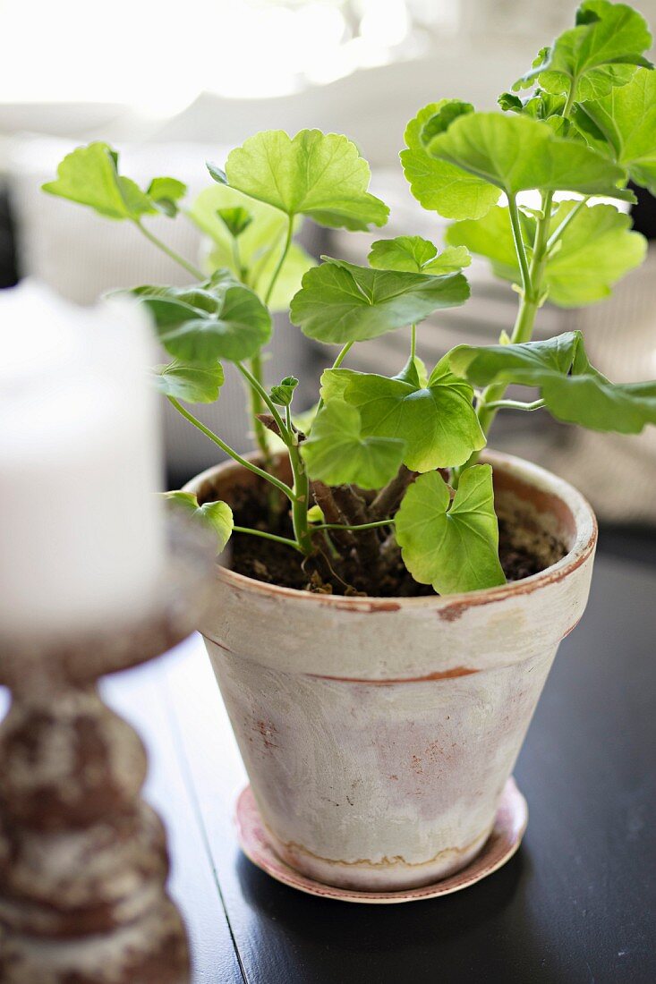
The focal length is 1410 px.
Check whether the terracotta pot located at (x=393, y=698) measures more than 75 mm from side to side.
yes
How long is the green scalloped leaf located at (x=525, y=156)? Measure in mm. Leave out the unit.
74
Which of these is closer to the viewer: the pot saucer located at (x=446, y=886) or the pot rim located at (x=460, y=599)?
pot rim
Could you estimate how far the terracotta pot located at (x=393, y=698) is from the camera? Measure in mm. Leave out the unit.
540
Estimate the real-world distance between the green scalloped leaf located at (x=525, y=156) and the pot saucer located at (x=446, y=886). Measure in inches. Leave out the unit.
12.0
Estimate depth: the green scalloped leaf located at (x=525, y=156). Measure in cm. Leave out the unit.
50.1
